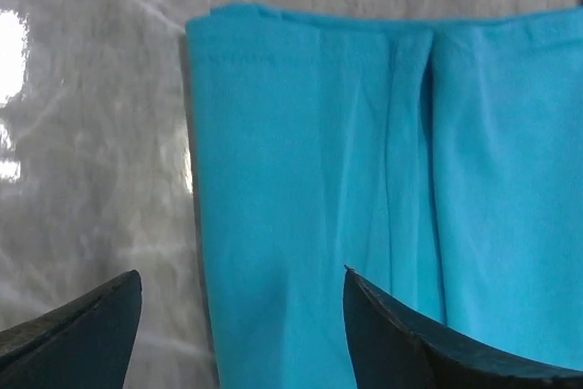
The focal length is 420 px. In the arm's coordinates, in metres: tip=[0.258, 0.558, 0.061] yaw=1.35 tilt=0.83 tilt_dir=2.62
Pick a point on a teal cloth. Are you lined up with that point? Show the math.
Teal cloth: pixel (410, 153)
Where the gripper would land if it went straight down: (216, 263)
Offset right in the picture ≈ 0.095 m
Offset up in the picture ≈ 0.050 m
Picture right, in the arm's axes = (cos(yaw), sin(yaw)) = (cos(1.35), sin(1.35)) = (0.219, 0.976)
Picture up, in the arm's axes = (-sin(yaw), cos(yaw)) = (-0.976, 0.219)
Move = offset right * picture right + offset up * picture up = 0.095 * (0.219, 0.976) + 0.050 * (-0.976, 0.219) = (-0.028, 0.104) m
Target = tip + move = (0.258, 0.558) + (-0.028, 0.104) = (0.230, 0.662) m
Distance to move = sqrt((-0.028)^2 + 0.104^2) = 0.108 m
Lined up (within 0.02 m)? 0.108 >= 0.02, so no
